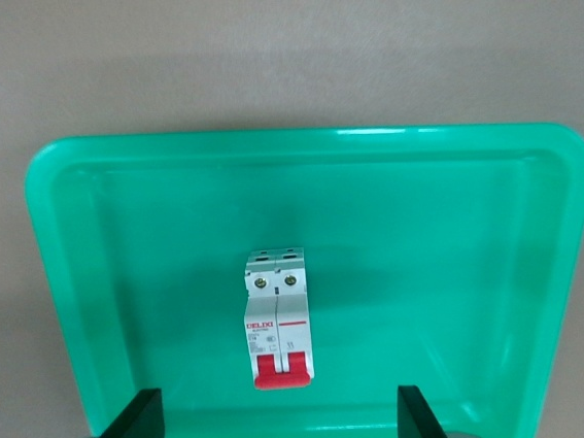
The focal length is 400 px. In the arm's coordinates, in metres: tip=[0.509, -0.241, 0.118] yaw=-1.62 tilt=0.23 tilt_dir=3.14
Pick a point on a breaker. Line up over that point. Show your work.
Breaker: at (277, 322)
Going straight down, the gripper lands at: (283, 320)
Gap right in the image ≈ -0.004 m
Gap up in the image ≈ 0.000 m
Image right, in the arm's axes = (cos(yaw), sin(yaw)) = (cos(-1.62), sin(-1.62)) = (-0.049, -0.999)
Image up, in the arm's axes = (-sin(yaw), cos(yaw)) = (0.999, -0.049)
Move = gap right × image right + gap up × image up = -0.004 × (-0.049, -0.999) + 0.000 × (0.999, -0.049) = (0.000, 0.004) m
Target = tip + move = (0.509, -0.241) + (0.000, 0.004) = (0.509, -0.237) m
Distance to move = √(0.000² + 0.004²) = 0.004 m
Already lined up (within 0.02 m)? 0.004 < 0.02, so yes
